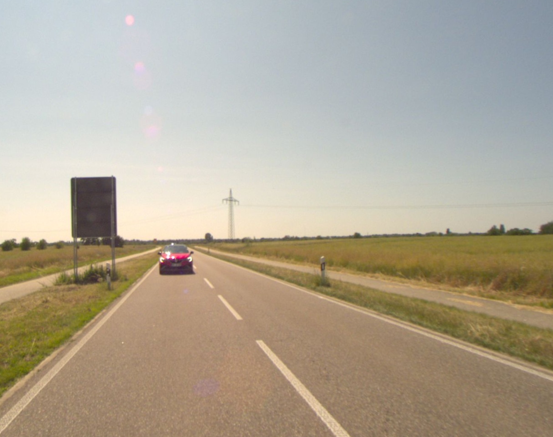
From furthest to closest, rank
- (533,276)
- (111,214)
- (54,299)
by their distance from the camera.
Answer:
(111,214), (533,276), (54,299)

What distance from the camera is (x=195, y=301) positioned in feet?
38.9

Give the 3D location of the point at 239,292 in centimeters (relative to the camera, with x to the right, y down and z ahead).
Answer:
(-137, 251, 1425)

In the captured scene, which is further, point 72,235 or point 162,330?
point 72,235

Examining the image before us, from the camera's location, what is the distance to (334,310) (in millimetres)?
10767

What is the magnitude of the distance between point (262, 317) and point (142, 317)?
2.75 metres

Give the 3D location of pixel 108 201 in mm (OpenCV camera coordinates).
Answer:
(-8377, -925, 19329)

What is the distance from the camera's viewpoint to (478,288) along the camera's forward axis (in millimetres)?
18331

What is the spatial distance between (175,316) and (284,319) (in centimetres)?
246

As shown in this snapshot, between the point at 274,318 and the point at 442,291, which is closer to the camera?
the point at 274,318

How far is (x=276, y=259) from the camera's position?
1713 inches

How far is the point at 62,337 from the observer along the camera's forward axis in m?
6.89

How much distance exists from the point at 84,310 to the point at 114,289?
386 cm

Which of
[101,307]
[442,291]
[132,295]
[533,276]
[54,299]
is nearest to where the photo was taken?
[101,307]

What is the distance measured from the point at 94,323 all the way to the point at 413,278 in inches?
704

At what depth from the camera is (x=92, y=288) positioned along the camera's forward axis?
15.2 meters

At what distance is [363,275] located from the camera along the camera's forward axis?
2511 cm

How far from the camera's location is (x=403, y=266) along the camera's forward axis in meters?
23.6

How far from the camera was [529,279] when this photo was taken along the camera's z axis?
1656 cm

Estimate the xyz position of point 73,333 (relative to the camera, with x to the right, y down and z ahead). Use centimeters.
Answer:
(-380, 214, 700)

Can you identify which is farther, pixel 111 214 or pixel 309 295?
pixel 111 214

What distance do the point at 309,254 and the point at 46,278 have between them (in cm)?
2276

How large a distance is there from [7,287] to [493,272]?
2118 centimetres
